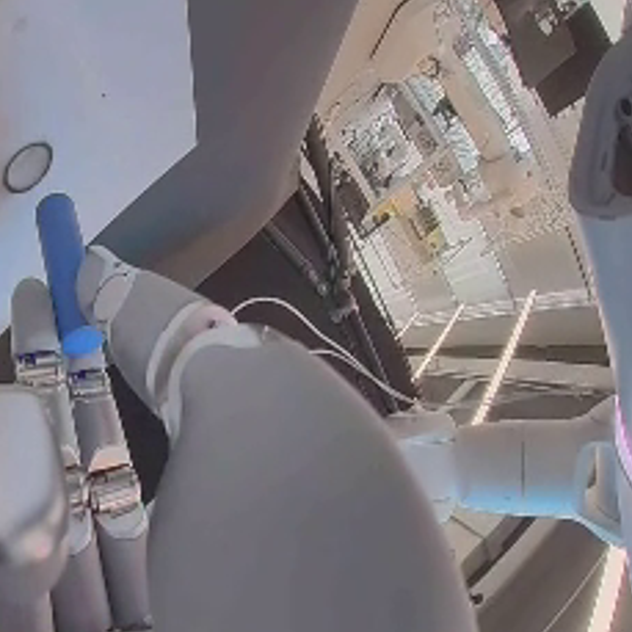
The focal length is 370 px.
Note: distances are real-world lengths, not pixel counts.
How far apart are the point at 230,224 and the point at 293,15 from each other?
299 millimetres

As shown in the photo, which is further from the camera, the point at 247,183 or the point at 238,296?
the point at 238,296

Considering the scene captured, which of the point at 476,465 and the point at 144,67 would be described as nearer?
the point at 144,67

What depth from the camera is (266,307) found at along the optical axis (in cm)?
67.8

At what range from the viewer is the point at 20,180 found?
112 mm

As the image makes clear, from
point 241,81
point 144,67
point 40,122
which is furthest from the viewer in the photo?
point 241,81

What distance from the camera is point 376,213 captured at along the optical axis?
341.3cm

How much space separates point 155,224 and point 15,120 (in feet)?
0.628

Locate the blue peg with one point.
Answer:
[62, 263]

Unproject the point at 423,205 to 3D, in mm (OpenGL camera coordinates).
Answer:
(1025, 823, -3525)

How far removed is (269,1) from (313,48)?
0.286 feet

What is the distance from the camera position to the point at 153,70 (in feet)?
0.473

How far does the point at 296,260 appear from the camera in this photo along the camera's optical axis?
717mm

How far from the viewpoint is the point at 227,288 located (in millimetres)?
653

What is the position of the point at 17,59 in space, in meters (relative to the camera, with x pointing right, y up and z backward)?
(-0.081, 0.070, -0.081)

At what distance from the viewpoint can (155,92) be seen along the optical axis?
0.157 m

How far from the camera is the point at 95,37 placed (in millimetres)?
104
